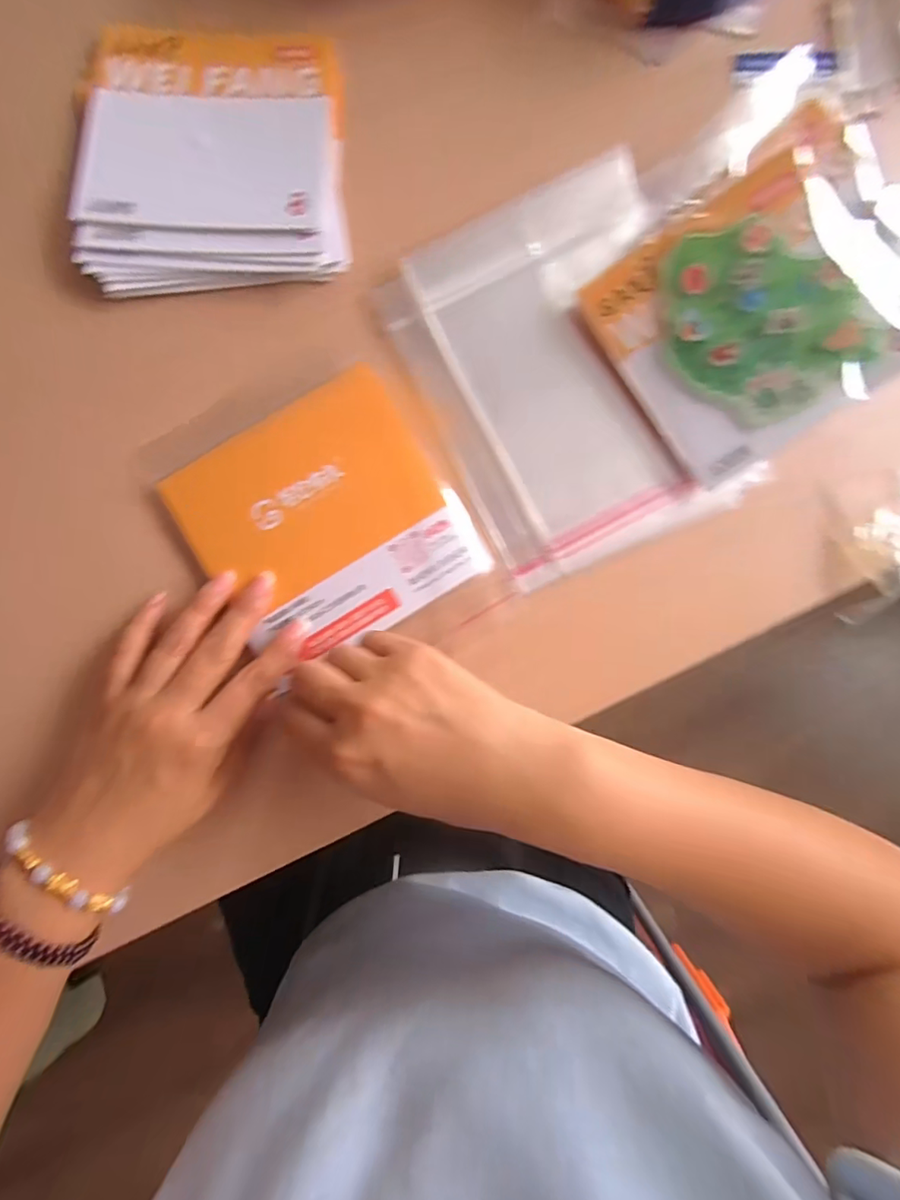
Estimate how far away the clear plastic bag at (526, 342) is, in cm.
30.2
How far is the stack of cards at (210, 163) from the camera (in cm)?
30.1
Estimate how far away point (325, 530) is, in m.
0.29
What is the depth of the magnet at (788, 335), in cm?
28.7
